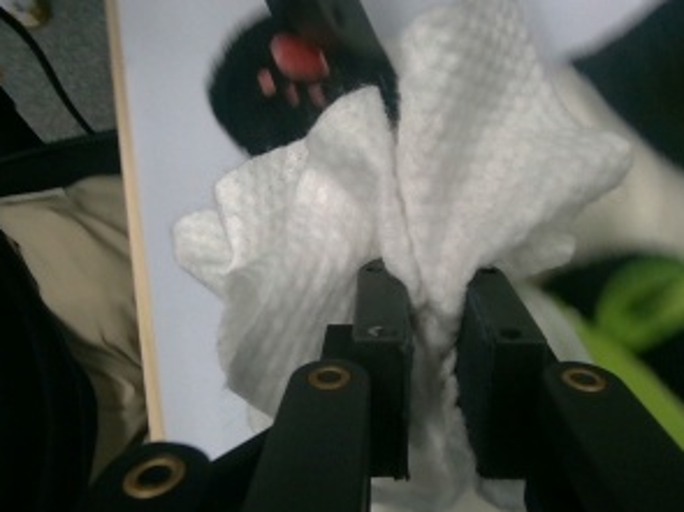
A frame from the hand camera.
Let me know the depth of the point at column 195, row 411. Approx. 0.220 meters
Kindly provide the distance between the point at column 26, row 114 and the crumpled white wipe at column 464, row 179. Approx. 1.146 meters
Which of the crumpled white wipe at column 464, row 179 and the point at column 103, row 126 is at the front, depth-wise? The crumpled white wipe at column 464, row 179
